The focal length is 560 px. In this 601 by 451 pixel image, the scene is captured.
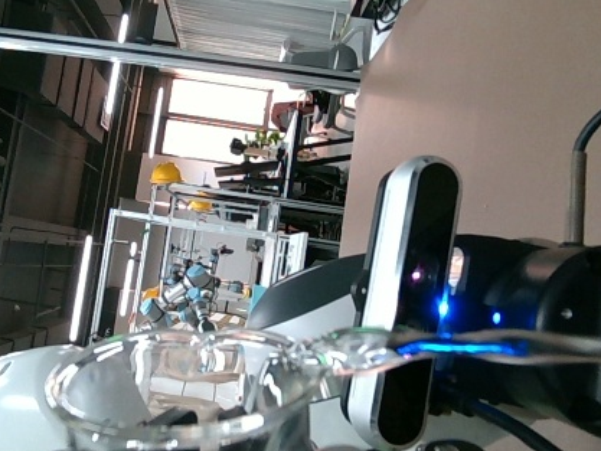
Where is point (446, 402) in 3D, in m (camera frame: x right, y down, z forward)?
(0.049, 0.060, 0.195)

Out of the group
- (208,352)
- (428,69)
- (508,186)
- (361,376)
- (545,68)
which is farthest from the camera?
(428,69)

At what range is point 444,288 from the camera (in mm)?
178

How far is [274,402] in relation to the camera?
0.123m

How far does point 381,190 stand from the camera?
0.620 feet

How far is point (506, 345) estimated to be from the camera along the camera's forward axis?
17.0cm

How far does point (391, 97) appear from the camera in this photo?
41.47 inches

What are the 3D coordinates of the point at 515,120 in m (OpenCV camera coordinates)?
(0.203, -0.100, 0.546)

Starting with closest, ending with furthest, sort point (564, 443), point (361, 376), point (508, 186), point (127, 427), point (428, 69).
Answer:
1. point (127, 427)
2. point (361, 376)
3. point (564, 443)
4. point (508, 186)
5. point (428, 69)

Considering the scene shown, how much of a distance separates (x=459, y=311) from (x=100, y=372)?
11.6 cm

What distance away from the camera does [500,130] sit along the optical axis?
57.6 cm

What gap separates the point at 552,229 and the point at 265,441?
1.361ft

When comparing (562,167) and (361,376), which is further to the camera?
(562,167)

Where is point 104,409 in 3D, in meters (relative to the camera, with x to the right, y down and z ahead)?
(-0.042, 0.040, 0.117)

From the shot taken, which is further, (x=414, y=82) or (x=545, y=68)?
(x=414, y=82)

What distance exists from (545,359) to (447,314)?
3.0cm

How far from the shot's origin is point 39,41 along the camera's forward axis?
1.296 meters

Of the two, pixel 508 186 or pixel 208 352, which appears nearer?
pixel 208 352

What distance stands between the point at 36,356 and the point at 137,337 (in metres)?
0.354

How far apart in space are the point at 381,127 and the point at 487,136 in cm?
50.5

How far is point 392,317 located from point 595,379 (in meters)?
0.060

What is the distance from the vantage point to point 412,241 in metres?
0.172

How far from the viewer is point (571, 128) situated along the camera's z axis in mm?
450
